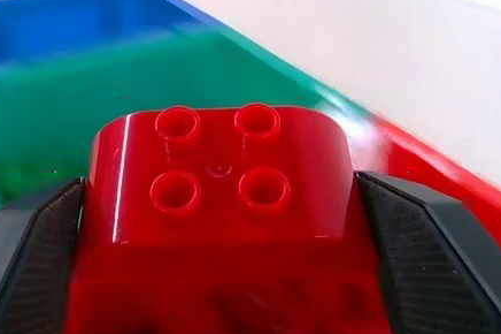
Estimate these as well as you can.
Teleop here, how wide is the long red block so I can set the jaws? 35mm
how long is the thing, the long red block 55mm
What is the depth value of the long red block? 85mm
